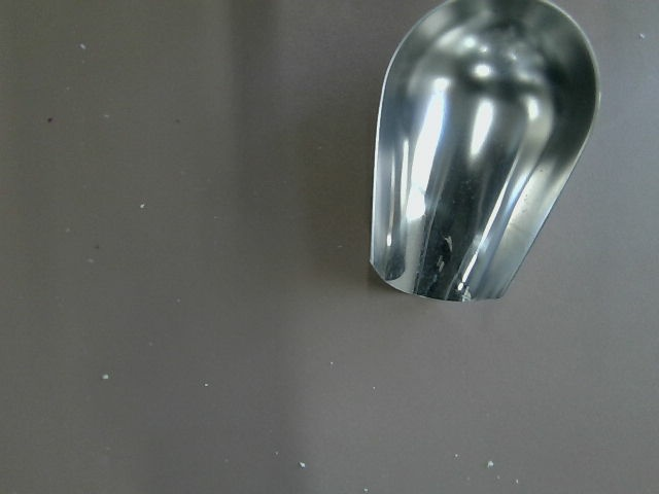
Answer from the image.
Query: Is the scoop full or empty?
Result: The scoop looks empty.
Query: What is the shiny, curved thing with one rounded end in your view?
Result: It looks like a metal scoop.
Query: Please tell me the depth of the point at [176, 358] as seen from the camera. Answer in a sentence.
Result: That's 26.3 centimetres.
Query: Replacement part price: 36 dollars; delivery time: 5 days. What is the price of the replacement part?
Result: 36 dollars
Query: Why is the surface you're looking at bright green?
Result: The surface isn't bright green; it's a dull greyish brown with small specks on it.
